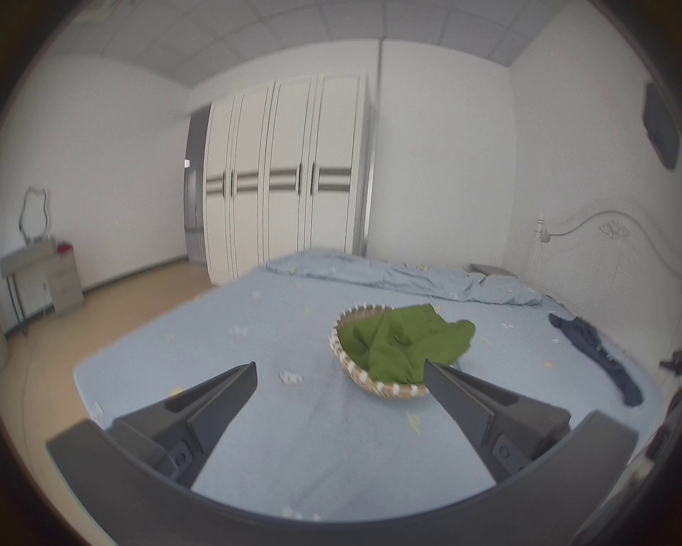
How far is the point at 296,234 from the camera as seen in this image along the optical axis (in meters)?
1.476

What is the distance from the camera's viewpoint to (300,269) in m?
0.986

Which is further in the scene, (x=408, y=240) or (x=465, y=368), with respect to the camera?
(x=408, y=240)

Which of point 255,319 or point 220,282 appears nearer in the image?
point 255,319

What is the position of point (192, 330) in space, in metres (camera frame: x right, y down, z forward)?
(-0.424, 0.162, 0.427)

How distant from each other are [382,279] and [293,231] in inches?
35.88

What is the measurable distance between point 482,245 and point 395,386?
199.8 centimetres

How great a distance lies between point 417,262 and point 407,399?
169.5 centimetres

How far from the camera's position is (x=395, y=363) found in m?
0.294

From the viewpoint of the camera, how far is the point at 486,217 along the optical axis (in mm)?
1545

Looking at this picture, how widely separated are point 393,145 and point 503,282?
154.1 centimetres

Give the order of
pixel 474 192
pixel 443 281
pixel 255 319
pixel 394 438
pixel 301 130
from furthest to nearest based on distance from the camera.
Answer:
pixel 474 192, pixel 301 130, pixel 443 281, pixel 255 319, pixel 394 438

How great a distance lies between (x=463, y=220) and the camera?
161.0 cm

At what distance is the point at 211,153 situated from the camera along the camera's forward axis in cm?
140.6

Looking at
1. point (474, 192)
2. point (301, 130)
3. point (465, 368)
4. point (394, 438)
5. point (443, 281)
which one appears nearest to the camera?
point (394, 438)

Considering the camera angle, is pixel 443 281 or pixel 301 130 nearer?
pixel 443 281

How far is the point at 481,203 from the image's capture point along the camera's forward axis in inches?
59.92

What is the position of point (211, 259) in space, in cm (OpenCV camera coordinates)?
(-140.6, -15.6, 175.2)

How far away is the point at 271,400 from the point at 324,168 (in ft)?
4.698

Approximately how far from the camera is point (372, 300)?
73.3 centimetres

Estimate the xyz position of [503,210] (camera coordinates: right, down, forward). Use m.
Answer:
(1.702, -0.655, 1.479)

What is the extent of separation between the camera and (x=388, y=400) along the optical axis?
0.303m

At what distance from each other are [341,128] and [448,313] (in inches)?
55.37
